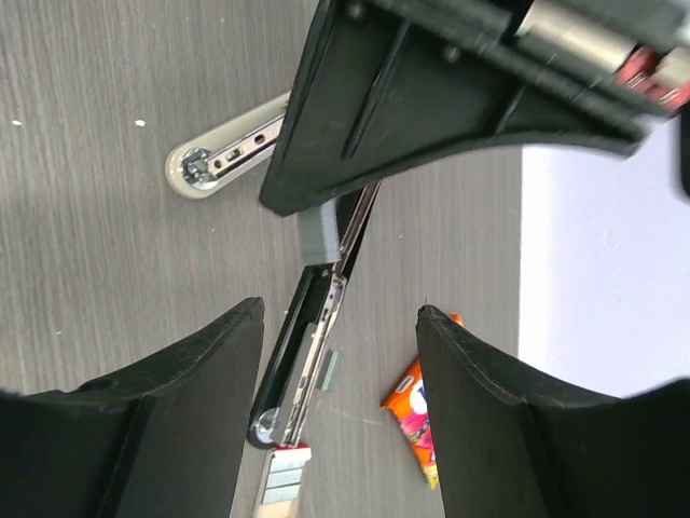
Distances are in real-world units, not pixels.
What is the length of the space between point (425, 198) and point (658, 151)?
11.98 inches

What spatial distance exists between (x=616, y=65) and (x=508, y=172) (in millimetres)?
493

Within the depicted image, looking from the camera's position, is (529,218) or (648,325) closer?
(648,325)

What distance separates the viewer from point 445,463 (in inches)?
4.15

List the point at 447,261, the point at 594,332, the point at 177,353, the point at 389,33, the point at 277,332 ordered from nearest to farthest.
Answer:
the point at 177,353 → the point at 389,33 → the point at 277,332 → the point at 447,261 → the point at 594,332

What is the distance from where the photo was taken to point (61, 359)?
243mm

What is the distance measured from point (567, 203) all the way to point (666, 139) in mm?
132

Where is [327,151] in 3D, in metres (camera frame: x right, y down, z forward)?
(-0.007, -0.036, 0.141)

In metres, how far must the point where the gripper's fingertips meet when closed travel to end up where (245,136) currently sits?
0.174

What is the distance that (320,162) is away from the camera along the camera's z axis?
14.4 cm

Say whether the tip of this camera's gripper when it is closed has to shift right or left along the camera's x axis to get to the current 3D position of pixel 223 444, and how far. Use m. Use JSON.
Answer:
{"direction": "left", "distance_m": 0.027}

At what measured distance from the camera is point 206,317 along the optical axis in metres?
0.300

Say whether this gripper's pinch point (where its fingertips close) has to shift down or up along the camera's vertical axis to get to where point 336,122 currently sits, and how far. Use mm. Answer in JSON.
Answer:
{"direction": "up", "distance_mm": 62}

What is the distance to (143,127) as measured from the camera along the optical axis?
0.263 meters

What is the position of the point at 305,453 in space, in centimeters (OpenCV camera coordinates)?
(-3.5, 16.6, 35.7)

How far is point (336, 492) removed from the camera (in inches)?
15.83

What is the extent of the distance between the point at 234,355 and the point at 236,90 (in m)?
0.246

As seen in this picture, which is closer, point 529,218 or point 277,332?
point 277,332

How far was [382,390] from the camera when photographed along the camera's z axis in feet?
1.422

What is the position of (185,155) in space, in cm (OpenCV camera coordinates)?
(-10.5, -6.7, 27.4)

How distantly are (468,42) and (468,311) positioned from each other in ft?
1.497

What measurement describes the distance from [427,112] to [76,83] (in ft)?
0.705

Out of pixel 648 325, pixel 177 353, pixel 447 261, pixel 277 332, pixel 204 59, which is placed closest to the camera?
pixel 177 353

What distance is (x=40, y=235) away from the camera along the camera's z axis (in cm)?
23.2

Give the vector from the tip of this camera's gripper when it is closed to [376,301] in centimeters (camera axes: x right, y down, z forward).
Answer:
(3.3, 2.4, 26.9)

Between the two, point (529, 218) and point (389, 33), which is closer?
point (389, 33)

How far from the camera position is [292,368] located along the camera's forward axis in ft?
1.104
